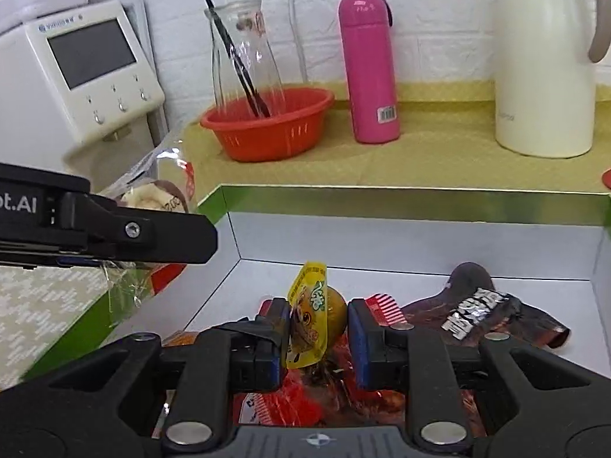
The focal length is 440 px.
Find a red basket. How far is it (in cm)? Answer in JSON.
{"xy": [283, 136], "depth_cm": 53.1}
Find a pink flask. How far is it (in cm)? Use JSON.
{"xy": [364, 13], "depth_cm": 49.9}
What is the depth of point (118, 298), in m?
0.223
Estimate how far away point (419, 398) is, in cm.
6.5
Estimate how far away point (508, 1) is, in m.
0.425
